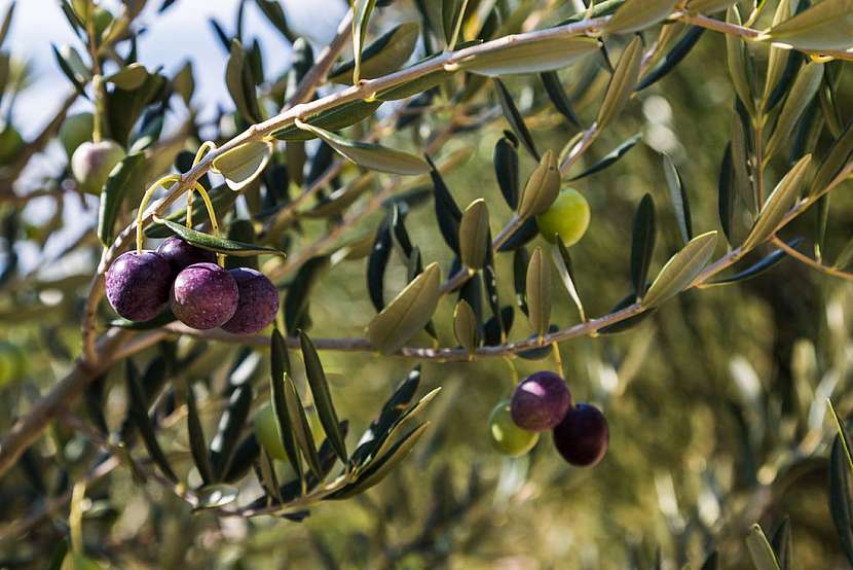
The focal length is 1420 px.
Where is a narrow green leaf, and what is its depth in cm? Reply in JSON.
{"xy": [282, 399], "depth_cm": 43.4}
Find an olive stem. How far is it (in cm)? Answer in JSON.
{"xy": [147, 199], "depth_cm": 35.1}
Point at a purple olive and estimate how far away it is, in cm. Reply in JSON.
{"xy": [139, 285], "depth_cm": 36.2}
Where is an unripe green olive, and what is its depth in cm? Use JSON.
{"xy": [565, 217], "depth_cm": 48.9}
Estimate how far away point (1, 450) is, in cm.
52.6
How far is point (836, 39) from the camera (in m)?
0.362
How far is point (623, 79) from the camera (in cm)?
43.6
